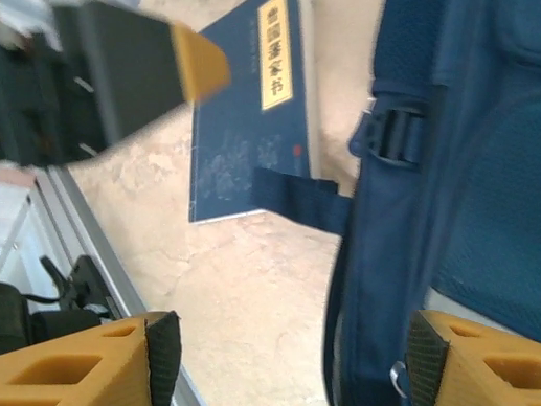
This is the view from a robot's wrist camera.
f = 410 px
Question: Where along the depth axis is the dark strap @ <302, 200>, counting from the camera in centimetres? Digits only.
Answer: 24.5

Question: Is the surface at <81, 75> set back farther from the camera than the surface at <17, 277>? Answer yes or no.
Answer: No.

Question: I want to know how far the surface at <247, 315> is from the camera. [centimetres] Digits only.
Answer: 30.8

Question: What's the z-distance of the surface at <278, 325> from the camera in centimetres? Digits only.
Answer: 28.7

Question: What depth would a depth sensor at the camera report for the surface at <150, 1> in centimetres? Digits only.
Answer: 49.7

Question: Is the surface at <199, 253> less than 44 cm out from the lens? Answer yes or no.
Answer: Yes.

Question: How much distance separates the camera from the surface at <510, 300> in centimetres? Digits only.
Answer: 15.0

